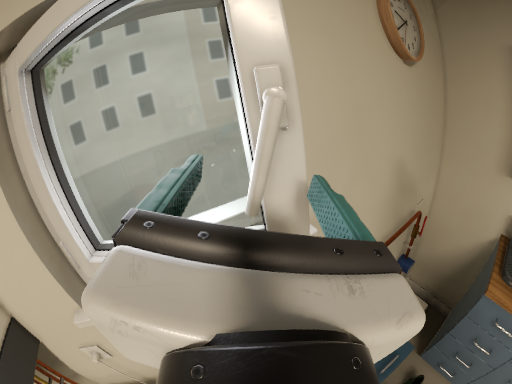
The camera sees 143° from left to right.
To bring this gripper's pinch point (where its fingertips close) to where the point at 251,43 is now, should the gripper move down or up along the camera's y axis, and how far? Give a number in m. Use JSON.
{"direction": "up", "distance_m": 0.141}

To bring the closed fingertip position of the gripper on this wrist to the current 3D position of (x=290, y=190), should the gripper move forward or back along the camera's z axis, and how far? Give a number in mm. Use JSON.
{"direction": "forward", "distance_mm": 68}

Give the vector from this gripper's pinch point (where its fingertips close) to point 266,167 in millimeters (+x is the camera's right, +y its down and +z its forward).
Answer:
(8, -8, 2)

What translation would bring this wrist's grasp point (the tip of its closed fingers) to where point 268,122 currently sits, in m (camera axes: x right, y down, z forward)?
(0.009, -0.045, -0.018)

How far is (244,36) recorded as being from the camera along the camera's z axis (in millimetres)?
171

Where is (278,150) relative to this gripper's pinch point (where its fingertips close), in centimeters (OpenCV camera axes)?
(2.4, -3.3, 4.5)

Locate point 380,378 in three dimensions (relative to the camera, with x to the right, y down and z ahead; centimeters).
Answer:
(48.5, 72.6, 45.3)

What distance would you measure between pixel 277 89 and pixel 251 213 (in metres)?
0.124

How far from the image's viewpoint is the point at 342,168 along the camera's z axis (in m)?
0.498

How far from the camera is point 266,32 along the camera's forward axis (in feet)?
0.555

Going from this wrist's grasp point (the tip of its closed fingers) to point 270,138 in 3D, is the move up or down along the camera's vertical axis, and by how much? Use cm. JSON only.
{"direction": "up", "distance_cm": 3.2}

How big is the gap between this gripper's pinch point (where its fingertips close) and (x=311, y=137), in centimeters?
28.4

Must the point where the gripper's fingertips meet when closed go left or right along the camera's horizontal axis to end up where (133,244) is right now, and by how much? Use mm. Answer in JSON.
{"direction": "left", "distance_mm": 41}

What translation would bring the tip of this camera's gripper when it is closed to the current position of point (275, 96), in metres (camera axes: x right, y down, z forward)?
(0.015, -0.068, -0.023)

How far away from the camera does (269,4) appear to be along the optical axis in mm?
153

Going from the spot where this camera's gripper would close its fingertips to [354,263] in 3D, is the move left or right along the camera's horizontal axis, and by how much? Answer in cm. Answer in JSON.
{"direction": "right", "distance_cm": 3.5}

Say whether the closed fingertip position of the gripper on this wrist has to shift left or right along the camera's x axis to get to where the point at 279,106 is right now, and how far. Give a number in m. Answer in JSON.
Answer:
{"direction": "right", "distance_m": 0.019}

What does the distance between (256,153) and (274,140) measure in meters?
0.020

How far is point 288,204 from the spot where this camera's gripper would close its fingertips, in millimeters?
93

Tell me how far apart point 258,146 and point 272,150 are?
0.51 inches
